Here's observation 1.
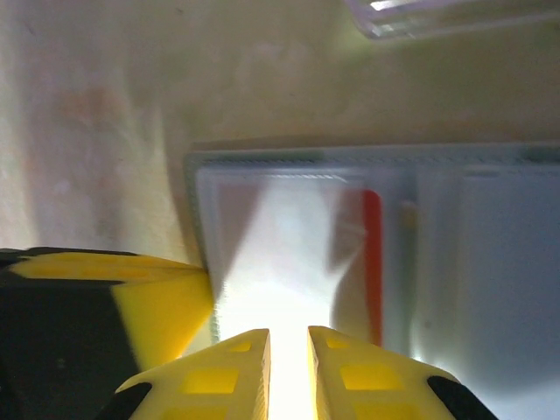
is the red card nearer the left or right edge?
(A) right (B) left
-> (A) right
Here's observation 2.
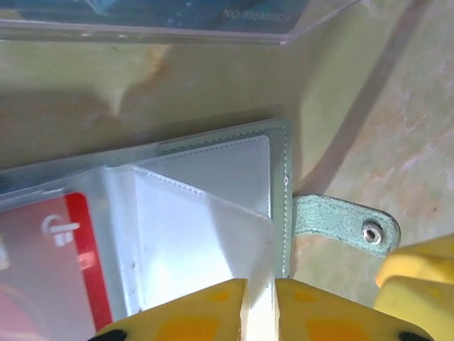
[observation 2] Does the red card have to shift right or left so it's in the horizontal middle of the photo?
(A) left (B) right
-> (B) right
